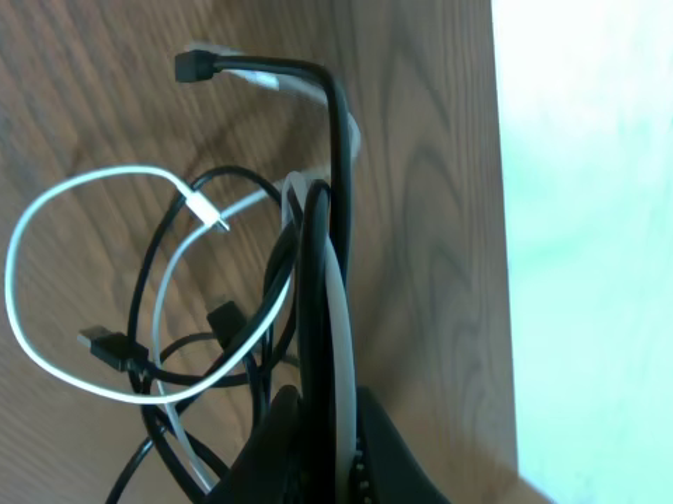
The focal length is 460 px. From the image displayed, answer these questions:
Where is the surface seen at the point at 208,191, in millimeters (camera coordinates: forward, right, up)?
(271, -77, 37)

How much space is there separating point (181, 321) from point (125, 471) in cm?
11.5

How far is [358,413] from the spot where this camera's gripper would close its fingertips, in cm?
1.9

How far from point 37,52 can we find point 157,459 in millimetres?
273

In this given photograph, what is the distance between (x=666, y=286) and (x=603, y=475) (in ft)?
1.365

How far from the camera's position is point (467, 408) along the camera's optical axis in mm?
629

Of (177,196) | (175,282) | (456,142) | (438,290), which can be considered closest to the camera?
(177,196)

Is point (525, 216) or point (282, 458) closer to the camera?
point (282, 458)

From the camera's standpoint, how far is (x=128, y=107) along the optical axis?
0.227 metres

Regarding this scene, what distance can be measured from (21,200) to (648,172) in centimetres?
41.2

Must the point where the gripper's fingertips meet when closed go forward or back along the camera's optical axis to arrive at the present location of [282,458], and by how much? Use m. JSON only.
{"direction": "back", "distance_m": 0.030}

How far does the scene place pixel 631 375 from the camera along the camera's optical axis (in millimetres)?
497

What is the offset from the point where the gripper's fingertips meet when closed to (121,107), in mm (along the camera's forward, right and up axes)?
(130, -105, 107)

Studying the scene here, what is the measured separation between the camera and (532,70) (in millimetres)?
370

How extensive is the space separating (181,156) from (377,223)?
174mm

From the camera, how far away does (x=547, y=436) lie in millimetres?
723

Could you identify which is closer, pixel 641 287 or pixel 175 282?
pixel 175 282

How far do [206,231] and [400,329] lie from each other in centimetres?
24.1

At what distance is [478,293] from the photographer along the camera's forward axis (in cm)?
52.4

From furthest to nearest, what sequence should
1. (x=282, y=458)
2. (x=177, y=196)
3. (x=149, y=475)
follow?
(x=149, y=475) > (x=177, y=196) > (x=282, y=458)

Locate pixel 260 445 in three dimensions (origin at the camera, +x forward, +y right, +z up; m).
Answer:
(0.068, -0.012, -0.029)

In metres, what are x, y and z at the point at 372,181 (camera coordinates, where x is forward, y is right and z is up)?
(0.352, 0.027, 0.054)

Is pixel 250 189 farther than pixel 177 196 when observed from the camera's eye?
Yes

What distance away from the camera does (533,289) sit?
53.4cm

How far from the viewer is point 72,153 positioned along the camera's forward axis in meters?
0.220

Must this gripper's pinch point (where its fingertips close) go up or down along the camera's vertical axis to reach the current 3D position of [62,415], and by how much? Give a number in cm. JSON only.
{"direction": "down", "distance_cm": 6.4}

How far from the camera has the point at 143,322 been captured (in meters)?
0.277
